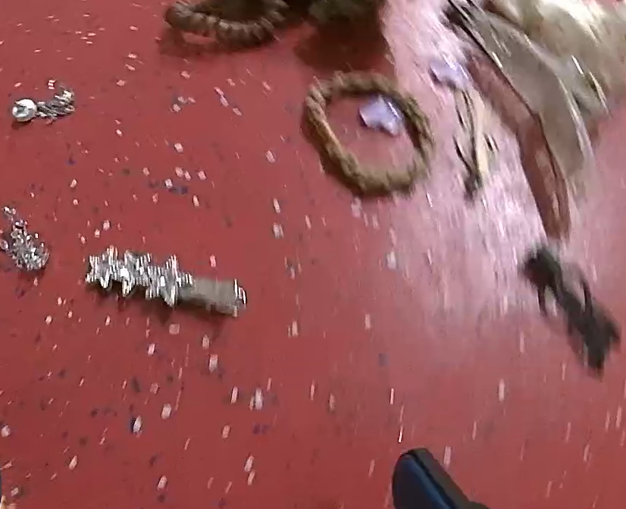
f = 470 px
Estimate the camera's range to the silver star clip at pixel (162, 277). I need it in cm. 15.9 cm.
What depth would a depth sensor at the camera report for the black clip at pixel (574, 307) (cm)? 16.4 cm.
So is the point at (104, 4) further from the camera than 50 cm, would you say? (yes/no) No.
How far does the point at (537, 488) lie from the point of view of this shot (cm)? 14.1 cm.
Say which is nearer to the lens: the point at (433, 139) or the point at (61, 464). The point at (61, 464).
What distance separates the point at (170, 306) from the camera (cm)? 16.3 cm.
